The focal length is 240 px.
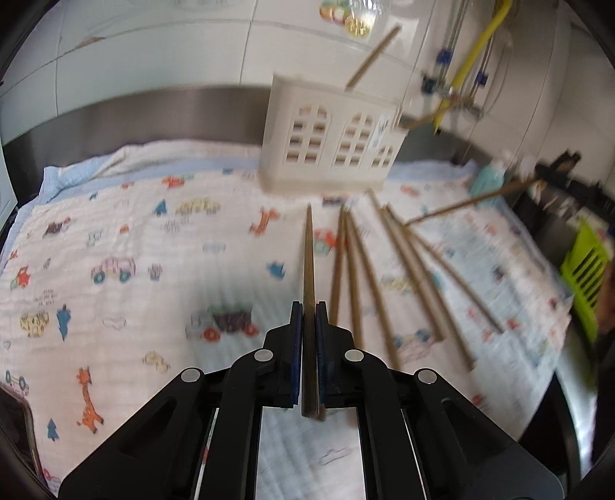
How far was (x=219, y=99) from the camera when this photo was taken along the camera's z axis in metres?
0.28

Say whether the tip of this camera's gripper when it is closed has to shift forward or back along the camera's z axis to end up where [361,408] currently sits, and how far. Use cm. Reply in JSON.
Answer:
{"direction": "back", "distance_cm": 7.1}

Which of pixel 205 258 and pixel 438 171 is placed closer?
pixel 205 258

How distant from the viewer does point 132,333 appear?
0.13m

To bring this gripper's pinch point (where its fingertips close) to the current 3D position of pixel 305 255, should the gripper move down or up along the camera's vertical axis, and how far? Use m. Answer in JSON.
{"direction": "up", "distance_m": 0.029}

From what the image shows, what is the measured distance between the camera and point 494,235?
37.5 centimetres

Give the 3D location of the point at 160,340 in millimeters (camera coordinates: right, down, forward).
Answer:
(-105, 64, 134)

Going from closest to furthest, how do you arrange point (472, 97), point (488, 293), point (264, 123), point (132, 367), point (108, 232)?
1. point (132, 367)
2. point (108, 232)
3. point (488, 293)
4. point (264, 123)
5. point (472, 97)

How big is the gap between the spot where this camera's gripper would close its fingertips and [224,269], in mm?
96

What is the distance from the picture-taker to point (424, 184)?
440mm

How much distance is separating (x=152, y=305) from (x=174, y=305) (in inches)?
0.76

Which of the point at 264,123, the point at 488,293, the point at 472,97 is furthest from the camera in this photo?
the point at 472,97

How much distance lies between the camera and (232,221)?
0.770 feet

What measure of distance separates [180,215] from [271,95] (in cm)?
16.5

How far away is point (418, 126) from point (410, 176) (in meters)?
0.13

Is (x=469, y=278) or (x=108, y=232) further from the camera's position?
(x=469, y=278)

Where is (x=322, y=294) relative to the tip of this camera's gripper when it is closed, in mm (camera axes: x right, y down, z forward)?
(11, 4, 66)

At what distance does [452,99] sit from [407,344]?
1.542ft

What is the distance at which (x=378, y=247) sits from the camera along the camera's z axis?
25.6 cm

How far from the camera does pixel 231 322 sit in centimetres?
16.1

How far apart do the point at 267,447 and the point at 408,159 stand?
22.75 inches

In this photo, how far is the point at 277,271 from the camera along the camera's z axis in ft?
0.67

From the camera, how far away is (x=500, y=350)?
0.18m

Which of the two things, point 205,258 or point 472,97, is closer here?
point 205,258

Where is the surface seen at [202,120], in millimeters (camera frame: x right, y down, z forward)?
(-159, -190, 286)

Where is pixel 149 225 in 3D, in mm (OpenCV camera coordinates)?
(-165, -24, 202)

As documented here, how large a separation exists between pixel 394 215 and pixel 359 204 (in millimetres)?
50
